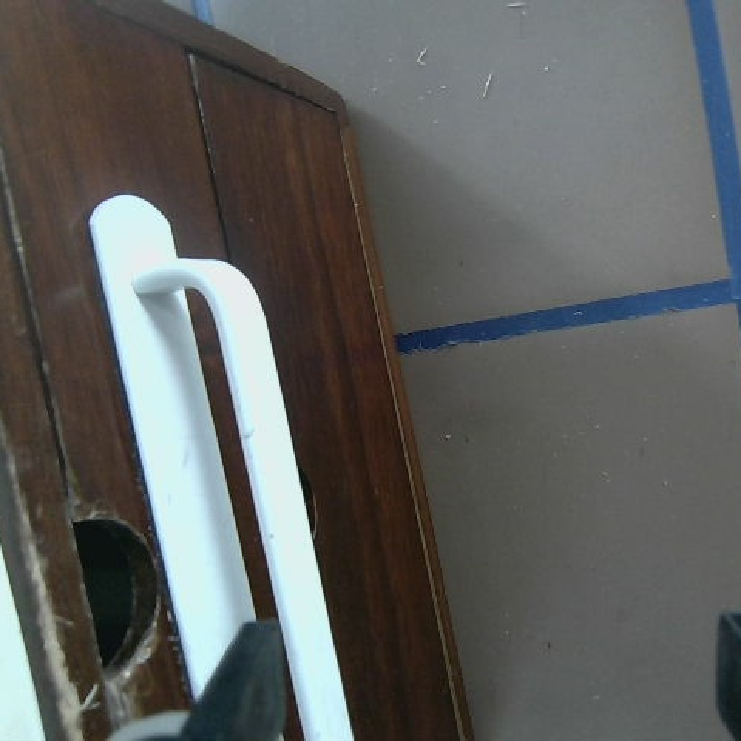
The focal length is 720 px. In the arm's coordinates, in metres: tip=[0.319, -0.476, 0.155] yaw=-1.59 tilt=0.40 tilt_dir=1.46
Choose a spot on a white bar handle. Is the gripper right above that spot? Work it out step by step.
White bar handle: pixel (124, 223)
Where the gripper would land: (617, 481)
Error right in the image ≈ -0.084 m
Error up in the image ≈ 0.095 m
Image right, in the arm's axes = (cos(yaw), sin(yaw)) = (cos(-1.59), sin(-1.59)) = (-0.019, -1.000)
Image up, in the arm's axes = (-sin(yaw), cos(yaw)) = (1.000, -0.019)
Move = error right × image right + error up × image up = -0.084 × (-0.019, -1.000) + 0.095 × (1.000, -0.019) = (0.097, 0.082) m
New position = tip + move = (0.319, -0.476) + (0.097, 0.082) = (0.416, -0.394) m
Length of the move = √(0.097² + 0.082²) = 0.127 m
Lined up (within 0.02 m)? 0.127 ≥ 0.02, so no
